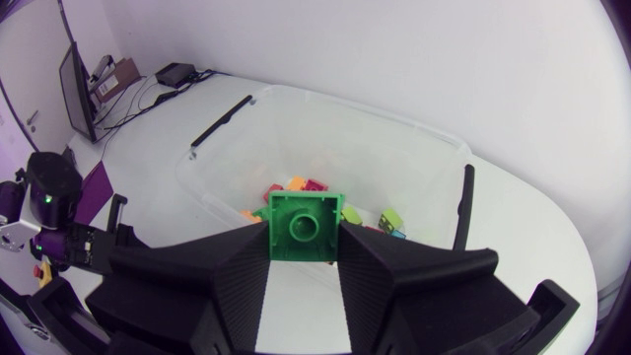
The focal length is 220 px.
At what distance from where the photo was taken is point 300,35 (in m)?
0.492

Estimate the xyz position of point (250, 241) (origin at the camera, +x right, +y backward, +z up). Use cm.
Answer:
(-1.8, -6.8, -2.4)

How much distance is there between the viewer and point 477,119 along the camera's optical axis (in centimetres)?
36.8

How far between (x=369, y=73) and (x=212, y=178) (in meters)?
0.400

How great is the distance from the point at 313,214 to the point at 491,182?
464mm

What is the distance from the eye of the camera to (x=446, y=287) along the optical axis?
4.1cm

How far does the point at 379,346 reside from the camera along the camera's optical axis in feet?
0.146

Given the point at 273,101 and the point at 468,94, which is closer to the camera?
the point at 273,101

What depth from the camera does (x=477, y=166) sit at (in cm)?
38.5

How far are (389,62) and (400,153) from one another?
271mm

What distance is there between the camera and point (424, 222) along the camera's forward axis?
24.7 cm

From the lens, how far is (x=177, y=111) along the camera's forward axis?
25.26 inches

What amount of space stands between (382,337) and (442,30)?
1.472 feet

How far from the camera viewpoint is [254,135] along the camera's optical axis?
12.09 inches

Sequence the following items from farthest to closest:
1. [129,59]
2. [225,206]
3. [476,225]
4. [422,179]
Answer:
1. [129,59]
2. [476,225]
3. [422,179]
4. [225,206]

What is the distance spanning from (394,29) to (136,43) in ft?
5.729

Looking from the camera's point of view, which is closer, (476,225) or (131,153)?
(476,225)

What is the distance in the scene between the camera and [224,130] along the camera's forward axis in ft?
0.848

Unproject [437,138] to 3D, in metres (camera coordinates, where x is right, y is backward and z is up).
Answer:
(0.142, -0.213, 0.030)

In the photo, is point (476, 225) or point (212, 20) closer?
point (476, 225)

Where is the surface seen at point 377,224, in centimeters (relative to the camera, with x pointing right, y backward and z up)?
(11.2, -33.6, -9.2)

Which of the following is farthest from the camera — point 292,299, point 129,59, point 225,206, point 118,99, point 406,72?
point 129,59

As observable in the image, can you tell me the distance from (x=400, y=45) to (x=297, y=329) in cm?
52.0
